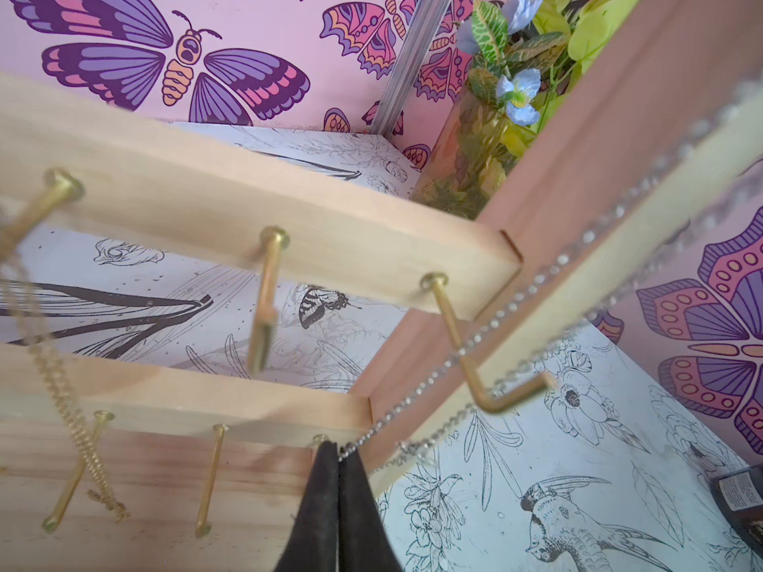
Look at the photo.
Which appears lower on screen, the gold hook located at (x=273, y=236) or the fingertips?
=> The fingertips
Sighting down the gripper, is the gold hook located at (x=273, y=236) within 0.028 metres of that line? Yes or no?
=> No
